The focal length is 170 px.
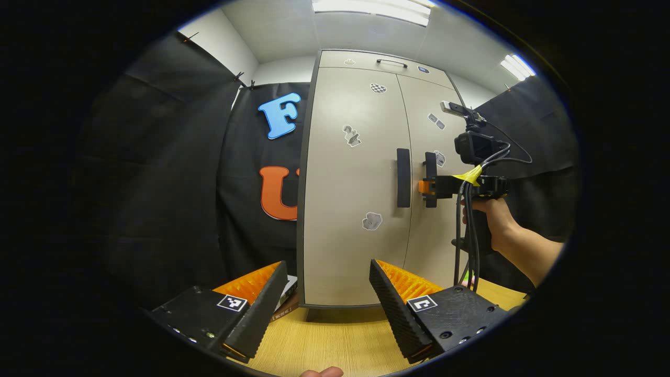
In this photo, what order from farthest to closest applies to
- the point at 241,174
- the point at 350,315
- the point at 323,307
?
the point at 241,174
the point at 350,315
the point at 323,307

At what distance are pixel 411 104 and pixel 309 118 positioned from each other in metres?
0.283

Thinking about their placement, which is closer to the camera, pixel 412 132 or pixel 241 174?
pixel 412 132

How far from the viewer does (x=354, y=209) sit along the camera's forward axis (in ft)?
1.162

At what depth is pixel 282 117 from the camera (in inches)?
32.84

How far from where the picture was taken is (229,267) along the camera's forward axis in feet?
2.326

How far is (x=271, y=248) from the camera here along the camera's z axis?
77.3 centimetres

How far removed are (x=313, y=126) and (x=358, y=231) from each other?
0.285 metres

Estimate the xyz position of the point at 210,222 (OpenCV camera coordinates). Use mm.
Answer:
(-582, 168, 619)

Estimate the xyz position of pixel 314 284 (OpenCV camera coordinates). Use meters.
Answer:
(-0.047, 0.256, 0.345)

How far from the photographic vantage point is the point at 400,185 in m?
0.328

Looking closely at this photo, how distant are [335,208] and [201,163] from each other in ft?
2.155

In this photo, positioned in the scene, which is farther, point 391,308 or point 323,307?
point 323,307

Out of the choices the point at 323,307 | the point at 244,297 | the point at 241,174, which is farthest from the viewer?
the point at 241,174

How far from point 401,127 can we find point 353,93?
0.160m

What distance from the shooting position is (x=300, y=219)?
1.149 feet

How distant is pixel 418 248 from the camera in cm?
35.1

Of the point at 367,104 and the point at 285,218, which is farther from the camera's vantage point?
the point at 285,218

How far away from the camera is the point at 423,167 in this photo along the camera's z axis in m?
0.357

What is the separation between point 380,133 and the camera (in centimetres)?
36.2

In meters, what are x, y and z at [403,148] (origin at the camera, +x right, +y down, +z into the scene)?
(0.148, -0.102, 0.328)

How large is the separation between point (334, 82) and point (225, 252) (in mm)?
989

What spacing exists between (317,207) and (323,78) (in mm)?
396
